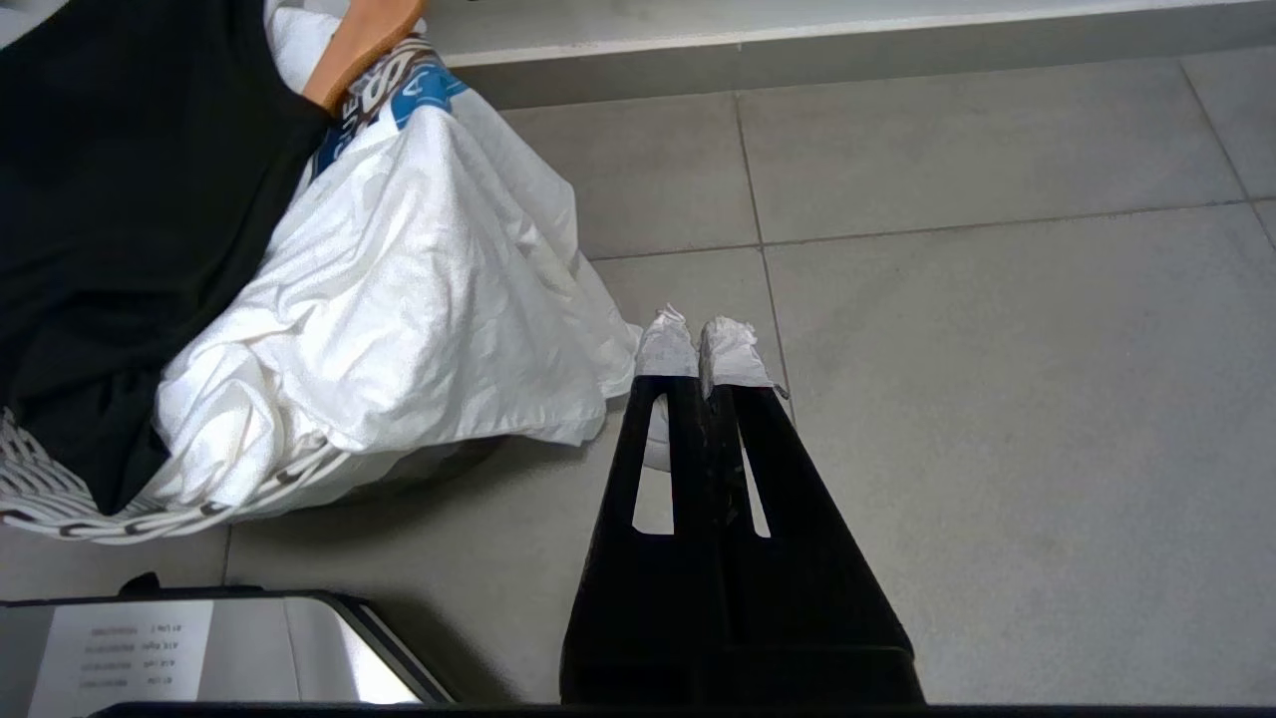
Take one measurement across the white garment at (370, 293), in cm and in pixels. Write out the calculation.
Physical span: about 18.0 cm
Opposite edges: (344, 147), (399, 452)
Apparent span = sqrt((399 - 344)^2 + (452 - 147)^2) = 310 px
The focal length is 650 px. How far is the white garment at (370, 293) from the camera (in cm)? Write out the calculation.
Depth = focal length * physical span / apparent span = 650 * 18.0 / 310 = 37.7 cm
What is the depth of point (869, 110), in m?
0.857
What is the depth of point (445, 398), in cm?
39.3
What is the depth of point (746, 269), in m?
0.782
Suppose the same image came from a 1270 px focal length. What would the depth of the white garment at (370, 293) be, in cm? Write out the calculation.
Depth = focal length * physical span / apparent span = 1270 * 18.0 / 310 = 73.7 cm
